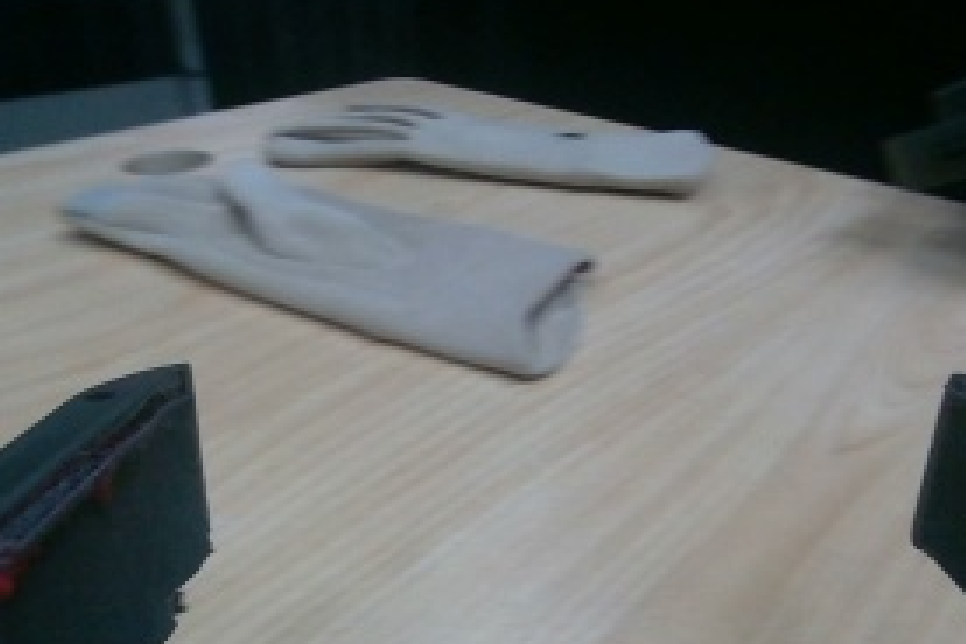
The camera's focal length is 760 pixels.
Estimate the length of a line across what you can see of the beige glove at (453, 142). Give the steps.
Actual span: about 24.8 cm
Edge pixels: (279, 129), (708, 163)
Span in pixels = sqrt((708 - 279)^2 + (163 - 129)^2) = 430 px
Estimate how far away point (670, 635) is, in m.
0.162
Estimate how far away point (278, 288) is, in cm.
29.0
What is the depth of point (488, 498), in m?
0.197
